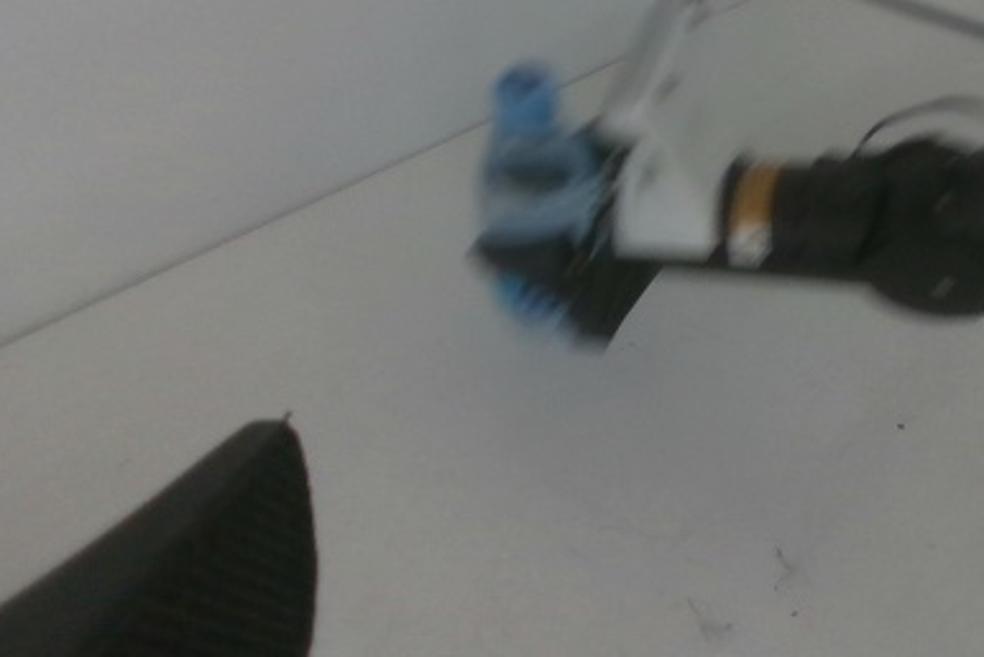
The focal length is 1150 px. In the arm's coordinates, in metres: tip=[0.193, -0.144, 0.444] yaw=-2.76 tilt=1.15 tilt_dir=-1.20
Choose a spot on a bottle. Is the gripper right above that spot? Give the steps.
Bottle: at (538, 175)
Spot straight below the gripper: below the image
Gap right in the image ≈ -0.043 m
Gap up in the image ≈ 0.327 m
Image right, in the arm's axes = (cos(yaw), sin(yaw)) = (cos(-2.76), sin(-2.76)) = (-0.928, -0.372)
Image up, in the arm's axes = (-sin(yaw), cos(yaw)) = (0.372, -0.928)
Move = gap right × image right + gap up × image up = -0.043 × (-0.928, -0.372) + 0.327 × (0.372, -0.928) = (0.162, -0.287) m
New position = tip + move = (0.193, -0.144) + (0.162, -0.287) = (0.355, -0.431) m
Length of the move = √(0.162² + (-0.287)²) = 0.330 m
Lined up (within 0.02 m)? 0.330 ≥ 0.02, so no
